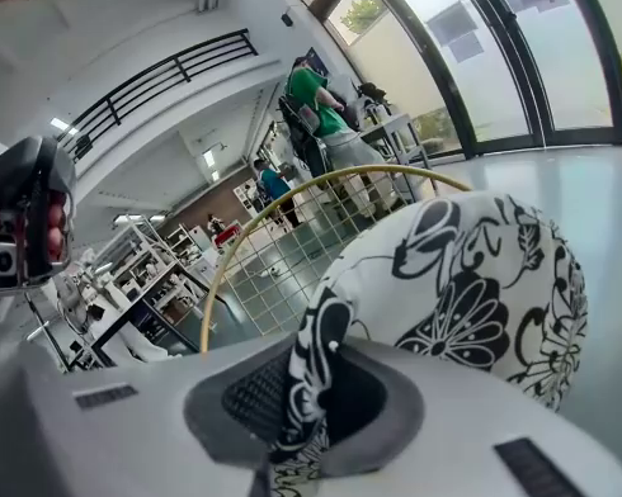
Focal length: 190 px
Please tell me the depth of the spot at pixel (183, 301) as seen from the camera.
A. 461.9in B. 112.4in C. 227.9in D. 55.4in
B.
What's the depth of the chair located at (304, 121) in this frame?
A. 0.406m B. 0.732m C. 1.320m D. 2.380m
C.
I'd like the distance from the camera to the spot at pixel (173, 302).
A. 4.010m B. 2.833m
B.
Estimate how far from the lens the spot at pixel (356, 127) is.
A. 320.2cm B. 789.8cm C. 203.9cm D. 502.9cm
C.
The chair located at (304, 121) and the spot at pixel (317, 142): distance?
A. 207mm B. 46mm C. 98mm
A.
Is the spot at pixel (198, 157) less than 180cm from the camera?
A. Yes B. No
B.
